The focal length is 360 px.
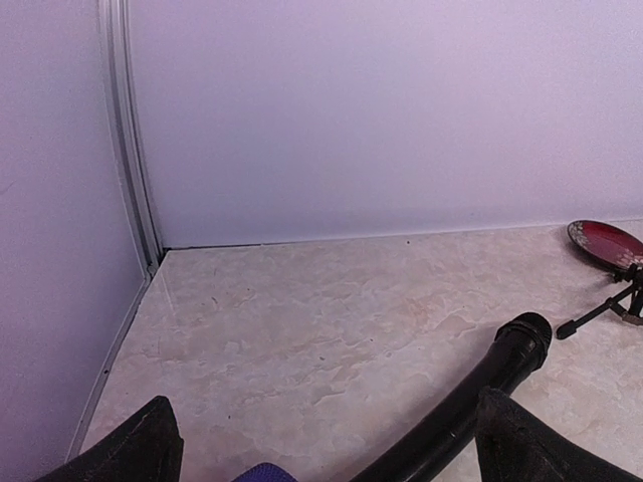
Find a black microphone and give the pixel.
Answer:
[472,403]

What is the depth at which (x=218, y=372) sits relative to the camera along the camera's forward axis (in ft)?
0.93

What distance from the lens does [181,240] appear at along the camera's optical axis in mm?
497

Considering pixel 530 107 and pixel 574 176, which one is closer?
pixel 530 107

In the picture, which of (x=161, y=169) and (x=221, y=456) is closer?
(x=221, y=456)

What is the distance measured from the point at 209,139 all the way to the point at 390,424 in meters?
0.39

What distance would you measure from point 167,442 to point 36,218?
0.878ft

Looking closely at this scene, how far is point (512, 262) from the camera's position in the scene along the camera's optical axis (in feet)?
1.38

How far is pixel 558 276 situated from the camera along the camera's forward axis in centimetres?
38.7

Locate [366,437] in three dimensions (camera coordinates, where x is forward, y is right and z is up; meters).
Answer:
(0.226, 0.031, -0.139)

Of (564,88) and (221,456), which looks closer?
(221,456)

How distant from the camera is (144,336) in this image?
0.32 meters

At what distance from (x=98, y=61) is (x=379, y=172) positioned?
401 millimetres

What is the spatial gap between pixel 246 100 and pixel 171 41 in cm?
12.9

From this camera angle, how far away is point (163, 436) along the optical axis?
85 mm

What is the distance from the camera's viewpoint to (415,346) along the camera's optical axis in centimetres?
30.5

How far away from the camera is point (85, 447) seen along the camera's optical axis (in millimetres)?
200

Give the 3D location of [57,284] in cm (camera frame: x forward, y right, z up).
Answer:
(26.5, -24.7, -4.0)
